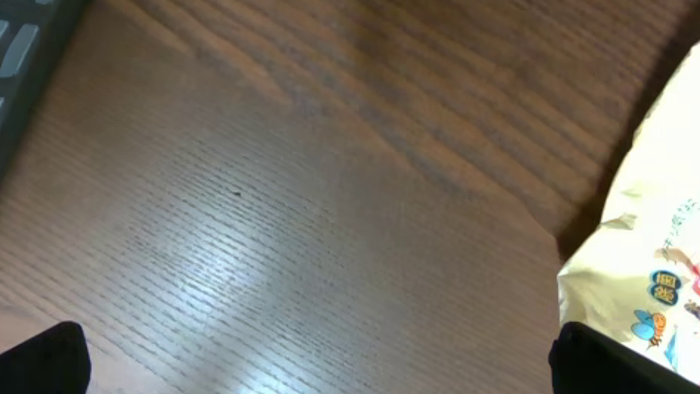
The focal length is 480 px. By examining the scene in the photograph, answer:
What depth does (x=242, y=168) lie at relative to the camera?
0.255 metres

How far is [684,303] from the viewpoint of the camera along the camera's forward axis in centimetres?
23.4

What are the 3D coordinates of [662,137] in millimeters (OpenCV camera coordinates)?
(143, -27, 229)

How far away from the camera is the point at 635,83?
248 mm

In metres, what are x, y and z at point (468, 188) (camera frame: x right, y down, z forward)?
(0.062, -0.005, 0.258)

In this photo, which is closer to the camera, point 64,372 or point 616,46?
point 64,372

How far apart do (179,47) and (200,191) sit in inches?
3.01

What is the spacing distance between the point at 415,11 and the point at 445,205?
0.332 feet

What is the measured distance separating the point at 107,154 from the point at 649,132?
0.272m

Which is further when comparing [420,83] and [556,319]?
[556,319]

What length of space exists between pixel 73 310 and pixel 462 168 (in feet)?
0.774

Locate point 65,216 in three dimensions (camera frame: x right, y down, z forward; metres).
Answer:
(-0.160, 0.011, 0.259)

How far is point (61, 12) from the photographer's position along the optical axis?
21.2cm

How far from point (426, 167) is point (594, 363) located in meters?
0.176

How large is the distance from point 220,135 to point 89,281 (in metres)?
0.116

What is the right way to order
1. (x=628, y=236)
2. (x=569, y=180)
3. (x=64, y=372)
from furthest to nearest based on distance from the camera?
(x=569, y=180), (x=628, y=236), (x=64, y=372)

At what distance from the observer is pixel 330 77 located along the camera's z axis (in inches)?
9.66

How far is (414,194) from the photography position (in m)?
0.258

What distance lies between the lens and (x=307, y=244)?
0.263m

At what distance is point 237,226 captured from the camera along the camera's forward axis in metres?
0.261

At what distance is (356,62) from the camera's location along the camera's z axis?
0.801 ft

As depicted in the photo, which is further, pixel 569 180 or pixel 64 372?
pixel 569 180

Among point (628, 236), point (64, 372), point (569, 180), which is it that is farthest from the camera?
point (569, 180)
